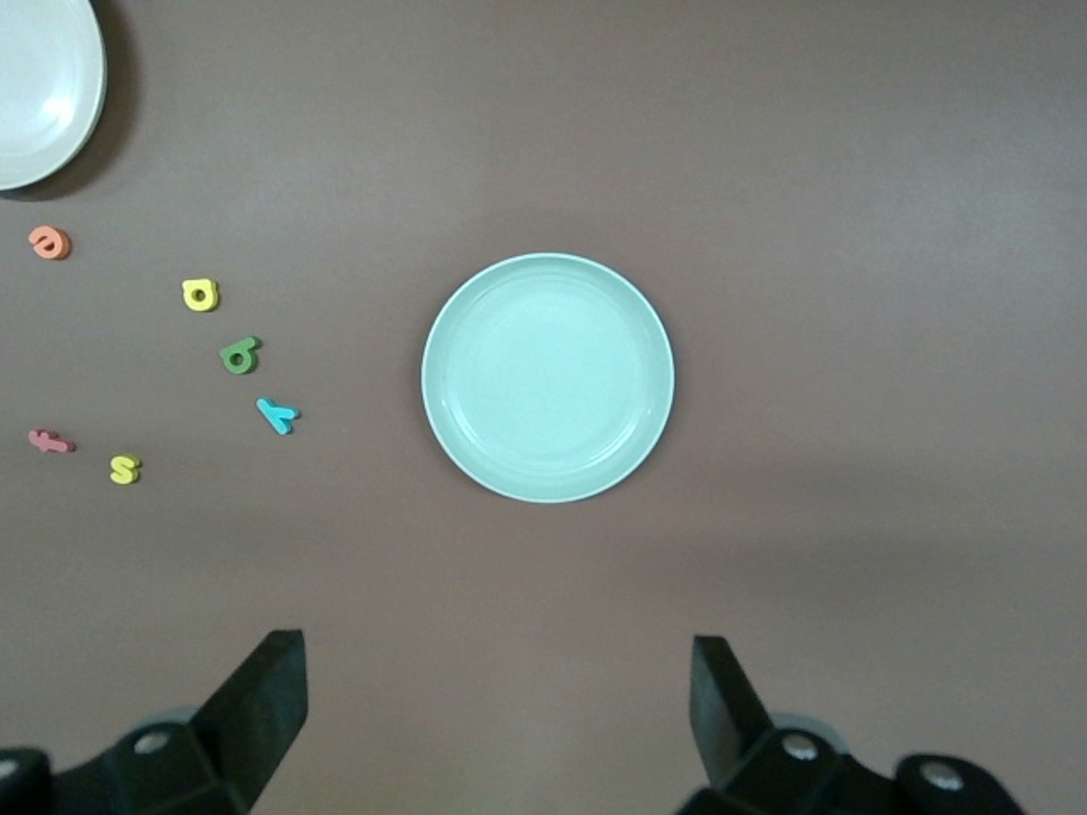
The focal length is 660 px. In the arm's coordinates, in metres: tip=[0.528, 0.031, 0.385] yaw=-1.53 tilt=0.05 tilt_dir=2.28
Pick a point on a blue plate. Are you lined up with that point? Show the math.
Blue plate: at (549, 372)
Where the gripper would land: (546, 415)
Error right in the image ≈ 0.002 m
Error up in the image ≈ 0.036 m
Image right, in the arm's axes = (cos(yaw), sin(yaw)) = (cos(-1.53), sin(-1.53)) = (0.041, -0.999)
Image up, in the arm's axes = (-sin(yaw), cos(yaw)) = (0.999, 0.041)
Move = error right × image right + error up × image up = 0.002 × (0.041, -0.999) + 0.036 × (0.999, 0.041) = (0.036, -0.001) m
Goal = tip + move = (0.528, 0.031) + (0.036, -0.001) = (0.564, 0.030) m
Distance to move = √(0.036² + (-0.001)²) = 0.036 m
Lined up (within 0.02 m)? 0.036 ≥ 0.02, so no
